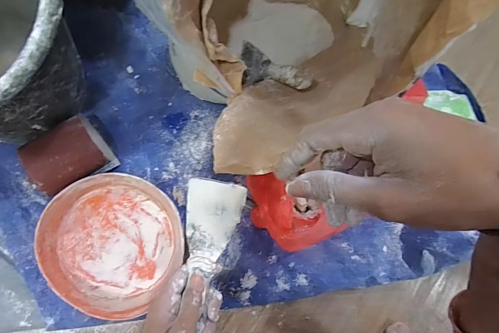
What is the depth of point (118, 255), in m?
0.456
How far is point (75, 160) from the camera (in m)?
0.443
